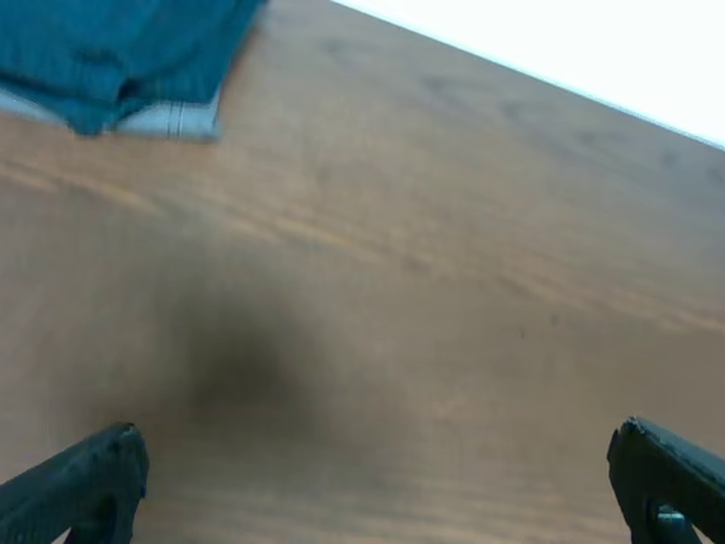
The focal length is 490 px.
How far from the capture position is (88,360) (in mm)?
248

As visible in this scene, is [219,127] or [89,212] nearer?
[89,212]

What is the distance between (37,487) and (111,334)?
207 mm

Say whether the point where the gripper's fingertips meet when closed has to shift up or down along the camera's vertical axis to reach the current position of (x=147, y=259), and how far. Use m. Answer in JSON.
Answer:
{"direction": "up", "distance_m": 0.041}

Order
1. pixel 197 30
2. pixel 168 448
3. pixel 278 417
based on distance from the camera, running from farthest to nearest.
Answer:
1. pixel 197 30
2. pixel 278 417
3. pixel 168 448

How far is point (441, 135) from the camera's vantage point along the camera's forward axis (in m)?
0.463

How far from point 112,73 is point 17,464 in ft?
0.734

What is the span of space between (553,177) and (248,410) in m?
0.384

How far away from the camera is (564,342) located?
1.216ft

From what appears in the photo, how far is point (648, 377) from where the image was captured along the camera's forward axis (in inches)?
15.07

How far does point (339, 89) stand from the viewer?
1.458 ft

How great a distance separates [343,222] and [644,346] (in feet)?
0.890

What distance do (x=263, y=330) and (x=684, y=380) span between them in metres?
0.348

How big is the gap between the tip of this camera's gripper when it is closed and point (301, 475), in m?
0.175

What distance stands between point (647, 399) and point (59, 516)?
1.316 ft

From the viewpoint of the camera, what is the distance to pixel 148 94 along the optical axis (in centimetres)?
32.4

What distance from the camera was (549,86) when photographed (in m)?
0.604

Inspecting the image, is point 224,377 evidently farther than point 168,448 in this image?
Yes

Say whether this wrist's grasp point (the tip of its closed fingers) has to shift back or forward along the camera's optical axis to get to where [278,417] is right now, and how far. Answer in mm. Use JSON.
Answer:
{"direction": "forward", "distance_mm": 169}

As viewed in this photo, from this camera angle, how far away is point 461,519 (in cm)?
26.7

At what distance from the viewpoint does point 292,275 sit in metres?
0.318

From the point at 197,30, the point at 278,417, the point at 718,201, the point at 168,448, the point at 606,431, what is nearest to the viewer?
the point at 168,448

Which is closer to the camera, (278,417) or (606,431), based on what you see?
(278,417)

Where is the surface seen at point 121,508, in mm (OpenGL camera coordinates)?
(-43, -43, -89)

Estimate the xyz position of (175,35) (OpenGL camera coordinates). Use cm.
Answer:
(-13.4, 16.9, -35.4)

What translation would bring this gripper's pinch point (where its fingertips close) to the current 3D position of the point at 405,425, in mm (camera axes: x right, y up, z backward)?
(23, -56, -192)

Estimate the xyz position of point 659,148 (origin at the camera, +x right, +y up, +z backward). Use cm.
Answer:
(38.7, 16.1, -62.2)
